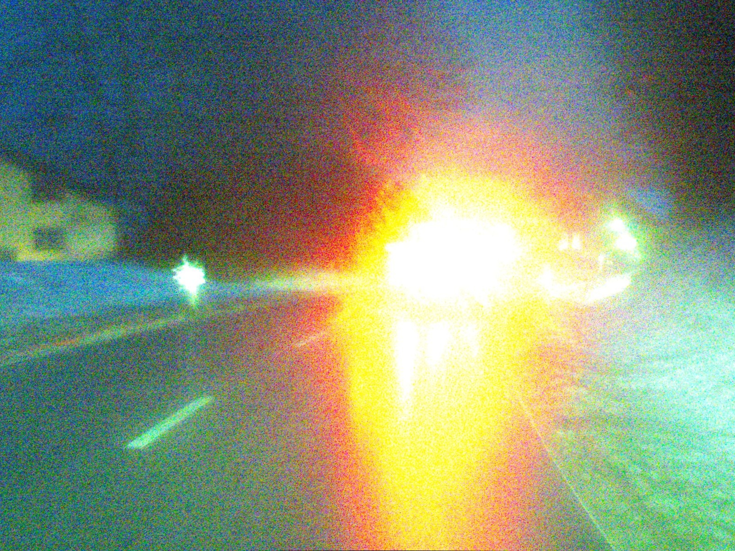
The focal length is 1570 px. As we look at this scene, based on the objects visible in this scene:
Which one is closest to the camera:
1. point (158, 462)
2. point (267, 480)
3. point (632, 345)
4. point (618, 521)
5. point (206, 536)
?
point (206, 536)

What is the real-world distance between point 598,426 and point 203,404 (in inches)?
149

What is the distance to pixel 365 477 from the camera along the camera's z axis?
413 inches

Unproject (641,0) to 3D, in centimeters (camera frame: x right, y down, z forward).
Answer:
(593, -590, 3398)

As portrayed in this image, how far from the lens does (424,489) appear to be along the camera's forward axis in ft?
33.2

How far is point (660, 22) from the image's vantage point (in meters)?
37.1

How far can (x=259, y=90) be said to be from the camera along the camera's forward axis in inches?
2061

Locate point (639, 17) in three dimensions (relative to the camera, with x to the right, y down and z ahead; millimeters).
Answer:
(6393, -6025, 37008)

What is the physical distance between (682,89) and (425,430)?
2427 cm

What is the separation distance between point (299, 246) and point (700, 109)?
25.9 m

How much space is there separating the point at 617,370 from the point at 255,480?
9.80 meters

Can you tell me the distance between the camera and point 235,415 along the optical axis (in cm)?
1445

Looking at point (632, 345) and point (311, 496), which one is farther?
point (632, 345)

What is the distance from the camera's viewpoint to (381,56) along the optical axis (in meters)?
65.8

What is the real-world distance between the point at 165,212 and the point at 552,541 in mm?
44341

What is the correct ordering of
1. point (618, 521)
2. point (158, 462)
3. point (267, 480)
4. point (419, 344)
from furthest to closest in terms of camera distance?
1. point (419, 344)
2. point (158, 462)
3. point (267, 480)
4. point (618, 521)

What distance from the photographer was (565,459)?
11.5 meters

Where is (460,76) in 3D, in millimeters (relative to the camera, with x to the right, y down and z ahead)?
(3740, -7975, 63454)

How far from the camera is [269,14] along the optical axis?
168 feet

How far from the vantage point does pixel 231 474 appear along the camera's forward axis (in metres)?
10.2

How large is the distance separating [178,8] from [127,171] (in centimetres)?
769

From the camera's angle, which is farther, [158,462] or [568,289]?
[568,289]

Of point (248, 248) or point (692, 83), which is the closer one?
point (692, 83)
